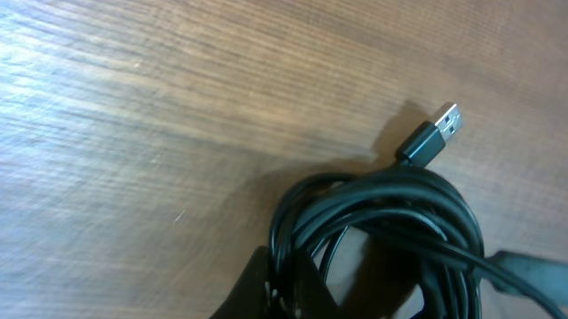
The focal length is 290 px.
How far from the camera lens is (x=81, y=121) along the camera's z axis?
94mm

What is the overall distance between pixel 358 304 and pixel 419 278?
0.087 feet

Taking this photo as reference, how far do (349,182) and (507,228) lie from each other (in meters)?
0.098

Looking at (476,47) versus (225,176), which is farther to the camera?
(476,47)

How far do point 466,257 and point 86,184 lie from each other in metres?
0.132

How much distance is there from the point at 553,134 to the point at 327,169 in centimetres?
13.1

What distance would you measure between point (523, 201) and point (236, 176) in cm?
14.5

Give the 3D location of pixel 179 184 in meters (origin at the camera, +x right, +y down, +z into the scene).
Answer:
(-0.037, 0.009, 0.101)

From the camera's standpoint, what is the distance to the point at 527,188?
0.480 ft

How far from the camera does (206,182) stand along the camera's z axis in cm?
10.4

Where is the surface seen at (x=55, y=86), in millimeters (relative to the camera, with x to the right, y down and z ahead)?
(-73, -23, 92)

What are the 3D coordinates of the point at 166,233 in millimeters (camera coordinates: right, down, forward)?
(-40, 26, 100)

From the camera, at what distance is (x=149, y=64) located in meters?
0.100

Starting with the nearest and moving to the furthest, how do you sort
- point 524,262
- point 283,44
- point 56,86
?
point 56,86, point 283,44, point 524,262

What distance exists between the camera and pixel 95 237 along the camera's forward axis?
0.308 feet

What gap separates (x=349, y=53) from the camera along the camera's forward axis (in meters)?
0.121

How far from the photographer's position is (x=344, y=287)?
116 mm

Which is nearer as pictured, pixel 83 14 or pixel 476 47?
pixel 83 14

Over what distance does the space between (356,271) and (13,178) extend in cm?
12.2

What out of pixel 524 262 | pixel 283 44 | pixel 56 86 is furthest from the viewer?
pixel 524 262

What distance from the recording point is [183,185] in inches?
4.01

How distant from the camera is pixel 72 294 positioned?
0.300 ft

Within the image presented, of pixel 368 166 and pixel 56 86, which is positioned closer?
pixel 56 86
